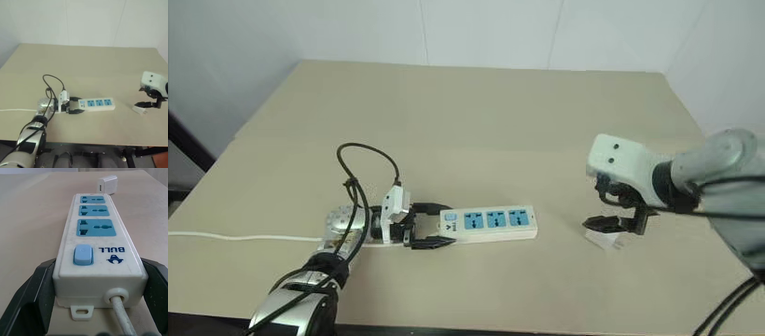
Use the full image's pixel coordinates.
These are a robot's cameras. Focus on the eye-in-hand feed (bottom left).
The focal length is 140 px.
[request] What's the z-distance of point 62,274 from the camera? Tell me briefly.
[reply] 3.1 in from the camera.
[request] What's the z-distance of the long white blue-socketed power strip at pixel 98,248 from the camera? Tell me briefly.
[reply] 3.9 in from the camera.
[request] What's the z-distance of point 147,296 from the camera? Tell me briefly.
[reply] 3.3 in from the camera.
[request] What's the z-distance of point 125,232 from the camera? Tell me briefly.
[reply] 4.7 in from the camera.
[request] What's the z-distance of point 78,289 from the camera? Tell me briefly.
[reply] 3.4 in from the camera.
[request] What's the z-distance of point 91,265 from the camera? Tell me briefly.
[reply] 3.4 in from the camera.
